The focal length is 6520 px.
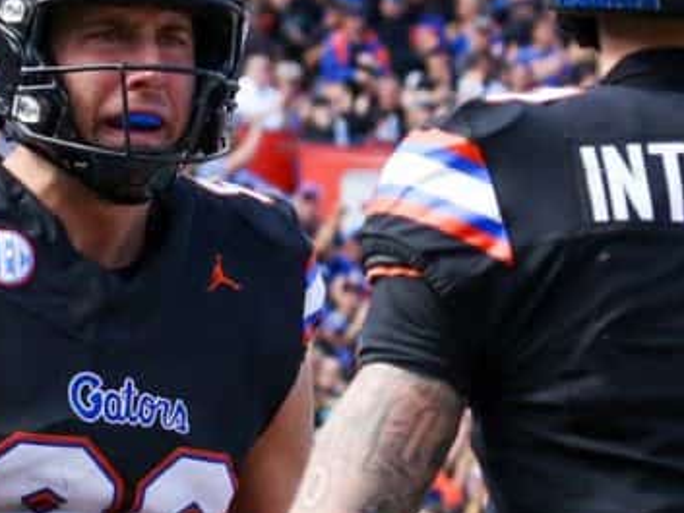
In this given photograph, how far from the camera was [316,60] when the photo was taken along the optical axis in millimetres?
36721

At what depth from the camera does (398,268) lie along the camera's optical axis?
697 centimetres

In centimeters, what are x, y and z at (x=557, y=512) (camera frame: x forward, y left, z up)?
(708, -23, -28)

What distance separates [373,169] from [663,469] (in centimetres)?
2718

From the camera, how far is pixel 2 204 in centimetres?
920

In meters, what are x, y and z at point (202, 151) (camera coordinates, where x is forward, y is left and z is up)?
(9.42, 0.20, 0.15)

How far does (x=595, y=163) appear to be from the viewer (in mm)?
6989

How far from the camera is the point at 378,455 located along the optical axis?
7.03 m

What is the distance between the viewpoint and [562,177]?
6962mm

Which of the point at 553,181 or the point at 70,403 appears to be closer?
the point at 553,181

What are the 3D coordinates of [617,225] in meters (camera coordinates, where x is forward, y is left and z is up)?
(6.96, -0.29, 0.03)

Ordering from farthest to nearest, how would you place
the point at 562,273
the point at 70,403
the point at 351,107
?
the point at 351,107 → the point at 70,403 → the point at 562,273

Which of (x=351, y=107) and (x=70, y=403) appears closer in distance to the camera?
(x=70, y=403)

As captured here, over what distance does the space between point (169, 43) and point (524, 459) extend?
2420 millimetres

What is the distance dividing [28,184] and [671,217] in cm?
256

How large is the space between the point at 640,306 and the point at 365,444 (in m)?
0.34

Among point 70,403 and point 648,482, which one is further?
point 70,403

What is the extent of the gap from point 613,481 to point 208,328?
2.48m

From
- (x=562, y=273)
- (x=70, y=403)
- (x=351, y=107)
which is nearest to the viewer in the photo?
(x=562, y=273)

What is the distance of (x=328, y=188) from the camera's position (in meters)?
34.1

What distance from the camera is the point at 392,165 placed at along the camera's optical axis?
701 cm

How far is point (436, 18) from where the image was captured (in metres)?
38.0

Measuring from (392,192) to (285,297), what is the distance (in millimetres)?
2794
